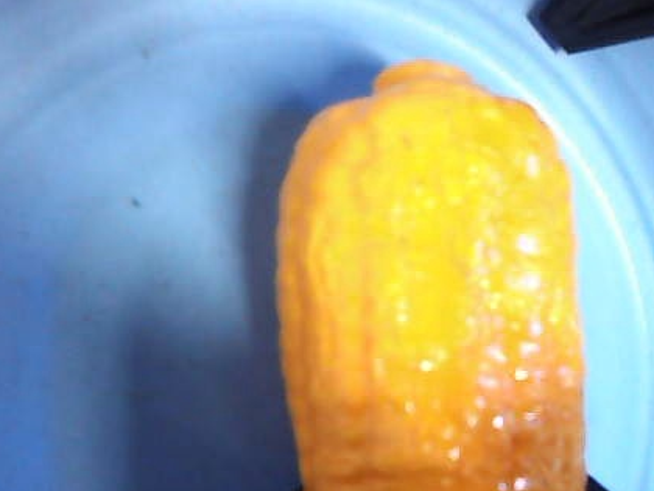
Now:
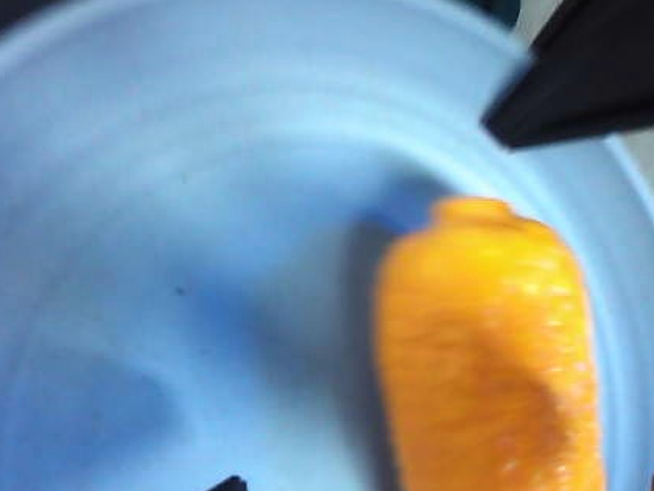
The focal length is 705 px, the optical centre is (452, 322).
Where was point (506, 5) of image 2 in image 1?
out of view
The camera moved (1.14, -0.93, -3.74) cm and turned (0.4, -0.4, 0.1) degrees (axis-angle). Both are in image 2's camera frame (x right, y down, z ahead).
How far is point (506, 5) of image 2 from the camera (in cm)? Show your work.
Same point in image 1: out of view, so can't triangulate
Depth by eye ~ 29.8 cm
